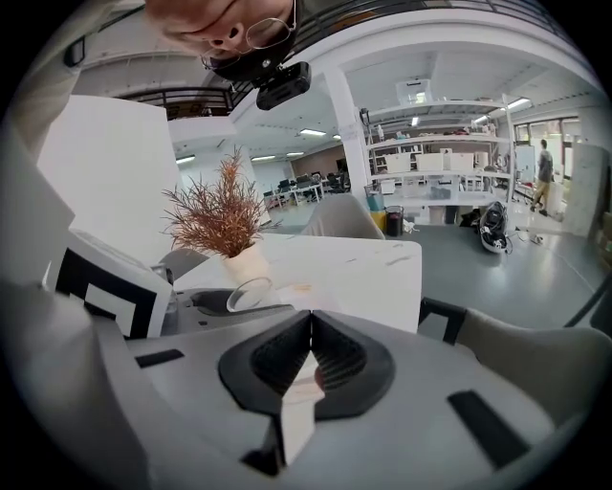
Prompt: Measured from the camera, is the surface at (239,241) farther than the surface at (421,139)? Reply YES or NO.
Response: NO

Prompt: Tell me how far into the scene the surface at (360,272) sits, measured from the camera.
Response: ~26.6 centimeters

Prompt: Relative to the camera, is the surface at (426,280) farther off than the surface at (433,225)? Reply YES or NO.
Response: NO

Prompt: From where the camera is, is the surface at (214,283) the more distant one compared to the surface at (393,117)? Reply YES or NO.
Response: NO

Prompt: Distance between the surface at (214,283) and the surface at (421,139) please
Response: ~219.9 centimeters

